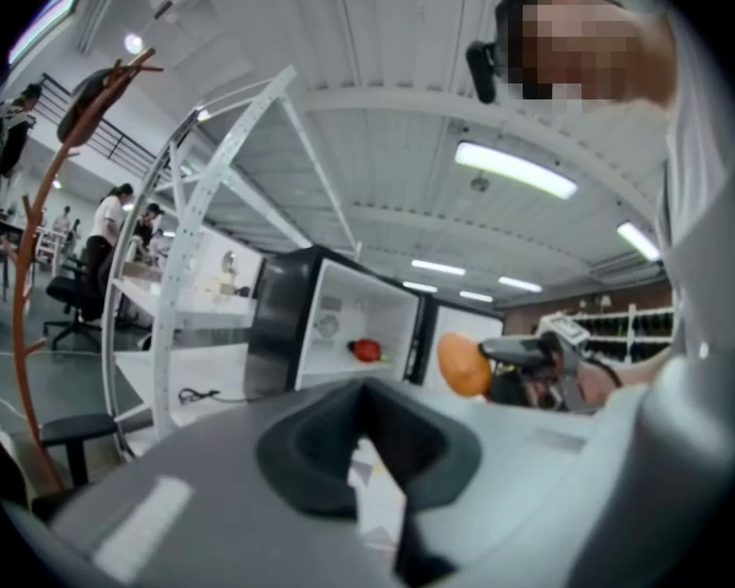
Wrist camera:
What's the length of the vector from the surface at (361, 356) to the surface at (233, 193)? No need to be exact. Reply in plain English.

Straight line: 64 cm.

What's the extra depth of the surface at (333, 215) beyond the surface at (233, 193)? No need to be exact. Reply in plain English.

Around 93 cm, I think.

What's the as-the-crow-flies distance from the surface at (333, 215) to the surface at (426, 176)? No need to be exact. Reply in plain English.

approx 141 cm

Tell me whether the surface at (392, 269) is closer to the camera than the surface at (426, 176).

no

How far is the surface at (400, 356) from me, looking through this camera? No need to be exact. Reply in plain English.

About 59 cm.

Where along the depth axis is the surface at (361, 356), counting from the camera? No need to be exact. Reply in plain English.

Approximately 54 cm.

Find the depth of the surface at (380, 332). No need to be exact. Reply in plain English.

It's 66 cm away.

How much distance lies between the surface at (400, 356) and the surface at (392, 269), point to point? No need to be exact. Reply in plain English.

They're about 504 cm apart.

